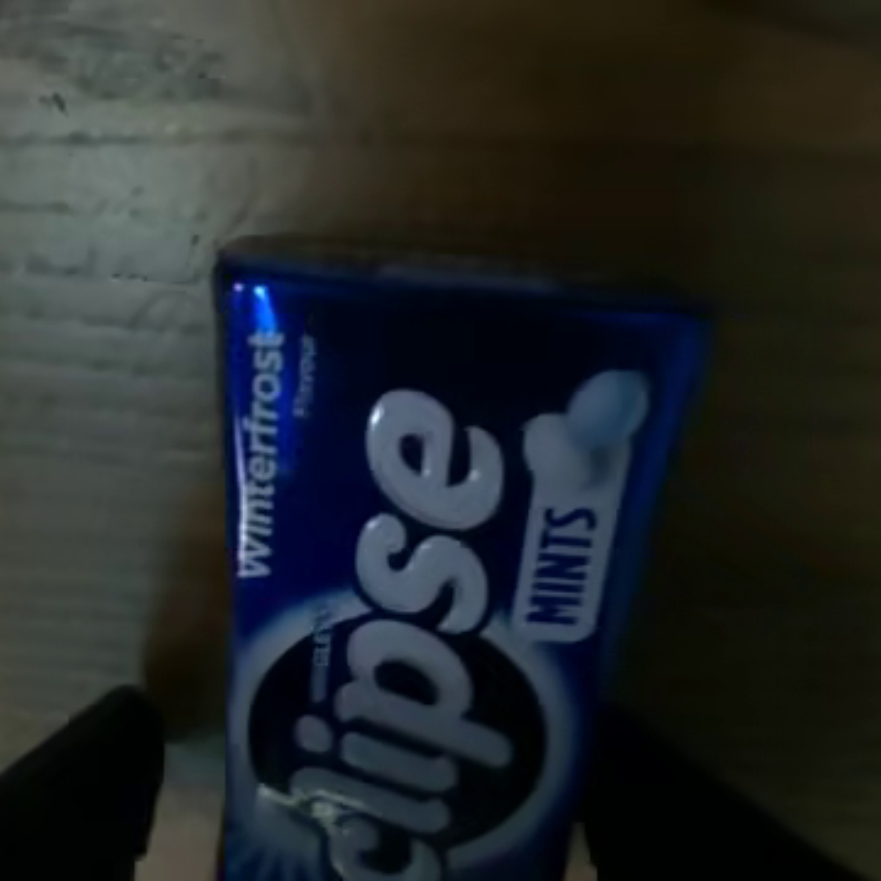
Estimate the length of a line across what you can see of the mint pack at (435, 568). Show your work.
True size ≈ 3.4 cm
Edges: (233, 568), (642, 568)
Size in pixels = 642 − 233 = 409 px
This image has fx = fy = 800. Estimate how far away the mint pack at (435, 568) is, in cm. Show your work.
Depth = focal length × true size / size in pixels = 800 × 3.4 / 409 = 6.7 cm
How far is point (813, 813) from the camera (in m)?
0.102
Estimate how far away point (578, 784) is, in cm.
7.3
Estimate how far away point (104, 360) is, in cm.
8.8
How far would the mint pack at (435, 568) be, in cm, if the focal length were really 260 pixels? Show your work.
Depth = focal length × true size / size in pixels = 260 × 3.4 / 409 = 2.2 cm
